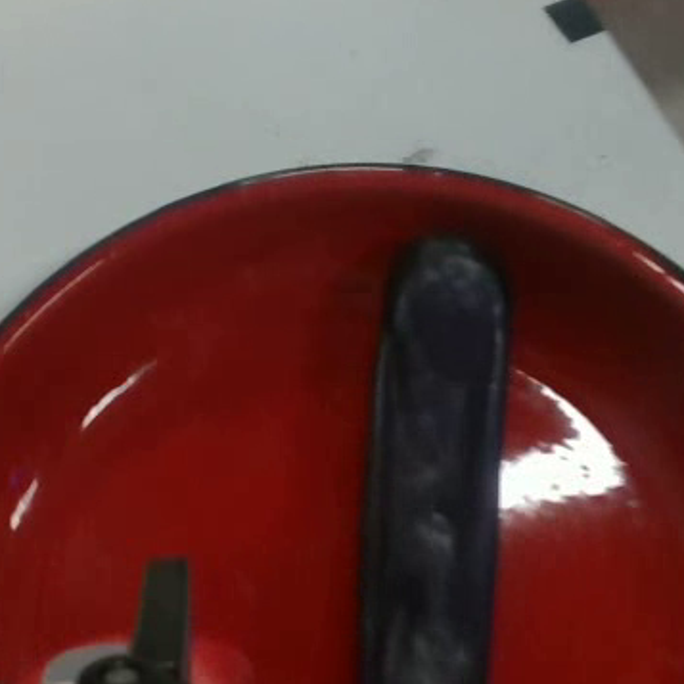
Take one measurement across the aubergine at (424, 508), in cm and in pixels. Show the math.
True span ≈ 3.5 cm
Edge pixels: (364, 504), (498, 513)
Span in the image = √((498 − 364)² + (513 − 504)²) = 134 px
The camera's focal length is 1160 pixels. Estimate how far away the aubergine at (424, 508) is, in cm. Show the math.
Distance = focal length × true span / span in the image = 1160 × 3.5 / 134 = 30.3 cm
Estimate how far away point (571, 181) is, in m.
0.371
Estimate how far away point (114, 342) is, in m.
0.360
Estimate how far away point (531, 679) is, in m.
0.307
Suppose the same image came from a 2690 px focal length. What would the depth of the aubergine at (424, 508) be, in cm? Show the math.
Distance = focal length × true span / span in the image = 2690 × 3.5 / 134 = 70.3 cm
